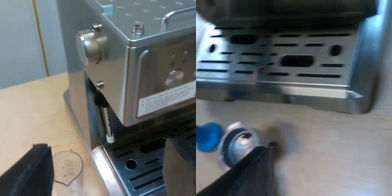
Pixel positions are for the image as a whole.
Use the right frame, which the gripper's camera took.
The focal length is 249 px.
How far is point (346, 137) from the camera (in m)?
0.361
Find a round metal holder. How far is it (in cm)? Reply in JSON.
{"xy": [238, 143], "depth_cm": 35.5}
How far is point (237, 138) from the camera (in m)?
0.355
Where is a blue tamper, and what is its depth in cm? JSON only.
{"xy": [207, 137], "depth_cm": 41.8}
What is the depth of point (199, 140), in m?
0.414
